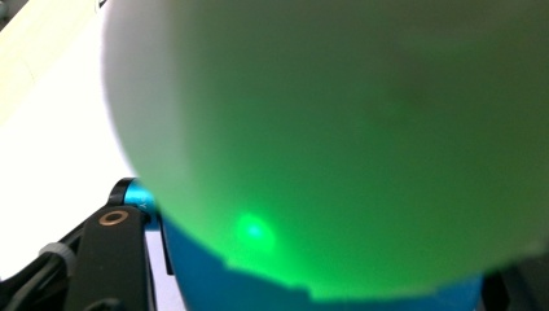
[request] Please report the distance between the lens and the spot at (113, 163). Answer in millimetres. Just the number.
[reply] 213
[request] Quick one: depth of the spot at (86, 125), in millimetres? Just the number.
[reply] 221
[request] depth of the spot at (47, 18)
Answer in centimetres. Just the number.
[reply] 26.9
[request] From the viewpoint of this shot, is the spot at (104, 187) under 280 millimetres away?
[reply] Yes.
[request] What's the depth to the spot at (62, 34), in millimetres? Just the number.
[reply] 261
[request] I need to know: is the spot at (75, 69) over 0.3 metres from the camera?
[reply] No.
